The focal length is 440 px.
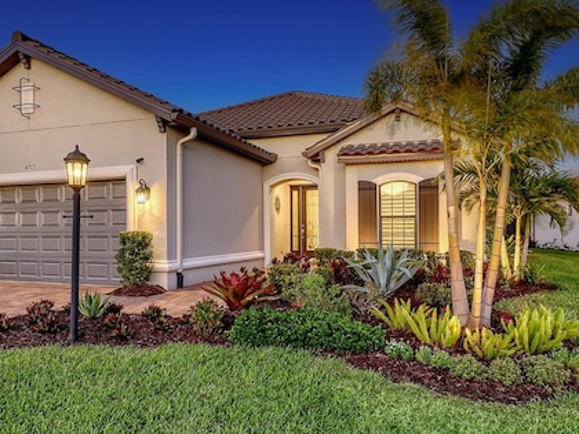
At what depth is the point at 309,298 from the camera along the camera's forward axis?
253 inches

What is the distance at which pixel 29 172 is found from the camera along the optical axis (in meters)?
10.3

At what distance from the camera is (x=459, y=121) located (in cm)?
521

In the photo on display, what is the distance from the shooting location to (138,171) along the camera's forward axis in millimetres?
9606

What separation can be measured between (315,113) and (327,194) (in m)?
3.97

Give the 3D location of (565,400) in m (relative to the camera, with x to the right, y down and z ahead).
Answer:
(2.32, 1.54, 3.84)

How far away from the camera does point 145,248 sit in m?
9.18

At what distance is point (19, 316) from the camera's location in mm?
6311

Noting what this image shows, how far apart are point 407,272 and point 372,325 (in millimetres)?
1688

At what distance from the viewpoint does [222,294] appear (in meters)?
6.29

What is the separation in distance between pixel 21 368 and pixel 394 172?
350 inches

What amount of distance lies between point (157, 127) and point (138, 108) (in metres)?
0.71

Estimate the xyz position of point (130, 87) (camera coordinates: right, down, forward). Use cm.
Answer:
(-346, -281, 934)

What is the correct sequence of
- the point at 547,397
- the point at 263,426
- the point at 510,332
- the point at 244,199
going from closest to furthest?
1. the point at 263,426
2. the point at 547,397
3. the point at 510,332
4. the point at 244,199

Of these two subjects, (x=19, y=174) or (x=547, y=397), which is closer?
(x=547, y=397)

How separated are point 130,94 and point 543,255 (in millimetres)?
17254

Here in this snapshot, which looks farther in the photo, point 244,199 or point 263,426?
point 244,199

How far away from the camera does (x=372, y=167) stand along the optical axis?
1114 centimetres

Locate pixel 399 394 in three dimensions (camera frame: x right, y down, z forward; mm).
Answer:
(933, 1521, 3844)

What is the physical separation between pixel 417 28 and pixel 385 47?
1.40 feet

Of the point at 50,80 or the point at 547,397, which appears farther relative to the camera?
the point at 50,80

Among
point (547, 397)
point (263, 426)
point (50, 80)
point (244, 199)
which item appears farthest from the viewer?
point (244, 199)

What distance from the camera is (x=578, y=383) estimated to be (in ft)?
13.7
